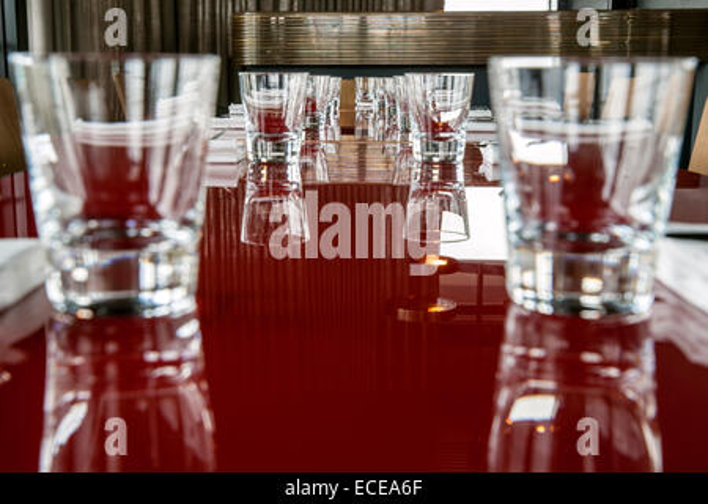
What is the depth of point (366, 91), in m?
2.350
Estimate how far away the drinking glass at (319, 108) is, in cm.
158.0
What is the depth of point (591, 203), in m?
0.374
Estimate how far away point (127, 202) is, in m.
0.368
